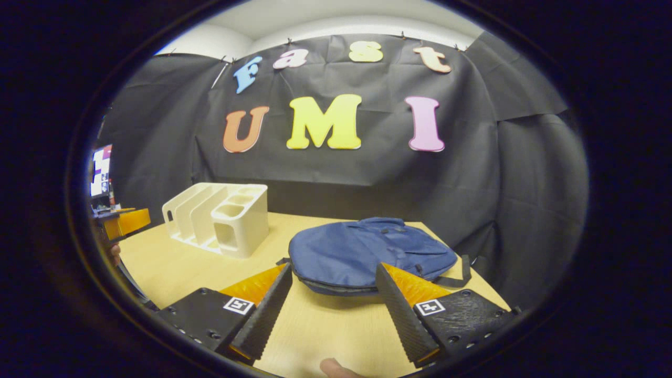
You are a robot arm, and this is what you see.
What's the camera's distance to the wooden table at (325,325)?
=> 22.4 centimetres
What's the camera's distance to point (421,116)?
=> 61.9 centimetres
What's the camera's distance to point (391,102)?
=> 64.6 centimetres
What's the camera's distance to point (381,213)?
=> 79.5 centimetres
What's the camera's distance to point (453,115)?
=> 57.3 centimetres
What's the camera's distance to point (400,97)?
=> 62.9 centimetres
